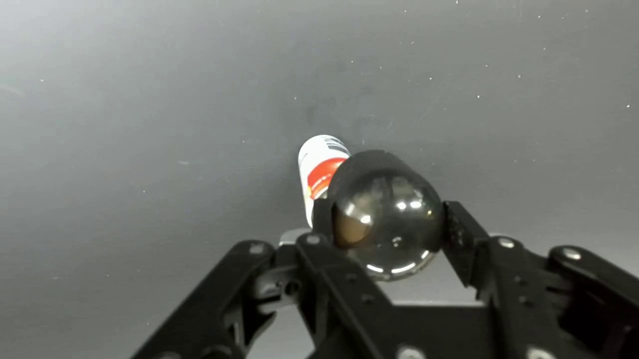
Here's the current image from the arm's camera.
- Please estimate how far the glossy lid located at (387, 209) lies from the can located at (319, 154). Answer in centimetres. Number only.
= 16.8
- The can located at (319, 154): less than 20cm from camera?
= No.
- how far apart the spot at pixel (605, 248) and the spot at pixel (616, 198)
Answer in centimetres. Number only.
= 7.1
- how far away is the glossy lid located at (387, 209) from the camera in this shot
Answer in centimetres. Number only.
= 15.1
- Please tell me the depth of the spot at pixel (189, 86) as seen from the camera. Answer in centimetres. Number only.
= 34.8
